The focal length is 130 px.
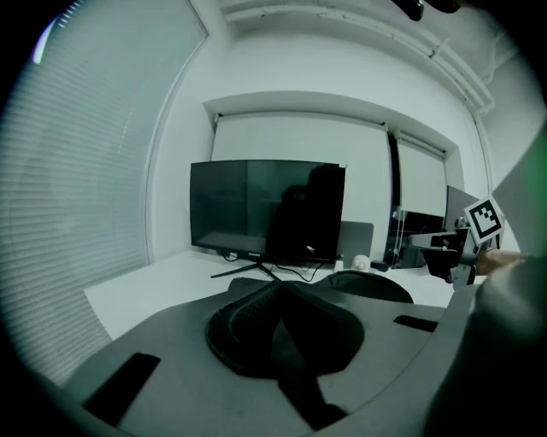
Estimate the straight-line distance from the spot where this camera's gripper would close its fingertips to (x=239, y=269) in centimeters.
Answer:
47.7

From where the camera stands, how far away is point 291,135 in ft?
2.43

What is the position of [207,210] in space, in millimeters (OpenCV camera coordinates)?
(-272, -33, 480)

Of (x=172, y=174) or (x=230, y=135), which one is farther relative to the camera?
(x=230, y=135)

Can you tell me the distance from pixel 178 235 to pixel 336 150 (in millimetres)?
1070

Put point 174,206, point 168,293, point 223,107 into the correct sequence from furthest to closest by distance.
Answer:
point 223,107 > point 174,206 > point 168,293

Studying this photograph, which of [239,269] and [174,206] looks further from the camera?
[174,206]

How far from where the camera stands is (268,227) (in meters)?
0.46

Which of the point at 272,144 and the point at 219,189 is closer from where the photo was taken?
the point at 219,189

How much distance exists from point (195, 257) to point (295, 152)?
84.1cm

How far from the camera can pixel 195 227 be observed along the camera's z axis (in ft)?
1.64

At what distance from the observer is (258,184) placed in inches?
17.32

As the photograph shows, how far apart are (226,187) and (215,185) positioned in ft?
0.16

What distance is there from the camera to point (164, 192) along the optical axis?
0.53m

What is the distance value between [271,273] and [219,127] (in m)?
1.02

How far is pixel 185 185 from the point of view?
0.65 metres

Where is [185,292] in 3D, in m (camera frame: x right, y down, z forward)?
(-0.299, 0.248, 0.347)

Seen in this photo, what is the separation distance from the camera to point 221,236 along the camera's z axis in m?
0.49

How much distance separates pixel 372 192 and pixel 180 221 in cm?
116.7

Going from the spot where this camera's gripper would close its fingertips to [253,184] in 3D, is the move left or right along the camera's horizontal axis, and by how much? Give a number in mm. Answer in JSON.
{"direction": "left", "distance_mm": 85}

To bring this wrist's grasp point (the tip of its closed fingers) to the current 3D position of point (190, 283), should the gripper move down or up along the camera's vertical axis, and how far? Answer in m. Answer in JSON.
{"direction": "down", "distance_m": 0.187}

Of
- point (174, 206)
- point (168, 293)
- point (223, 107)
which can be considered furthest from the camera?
point (223, 107)

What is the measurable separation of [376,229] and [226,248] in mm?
877

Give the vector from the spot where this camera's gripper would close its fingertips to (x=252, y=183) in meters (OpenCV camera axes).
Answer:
(-0.088, -0.179, 0.332)

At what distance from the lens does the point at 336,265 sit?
1.860 feet

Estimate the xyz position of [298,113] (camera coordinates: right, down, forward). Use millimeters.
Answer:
(158, -713, 729)

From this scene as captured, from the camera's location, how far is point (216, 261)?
0.60 metres
